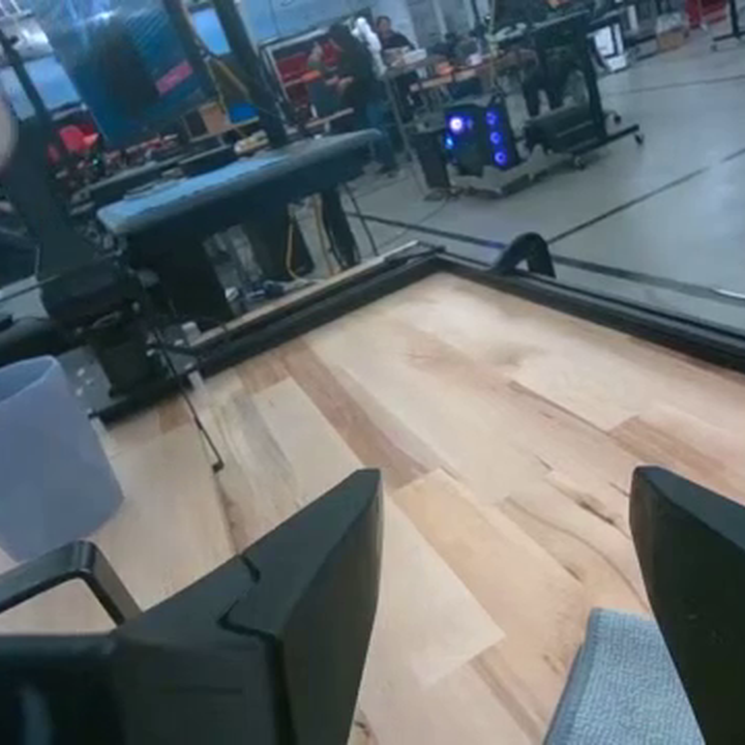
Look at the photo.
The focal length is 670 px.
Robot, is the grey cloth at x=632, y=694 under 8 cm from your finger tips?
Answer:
no
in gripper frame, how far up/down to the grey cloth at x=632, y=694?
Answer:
down: 14.0 cm
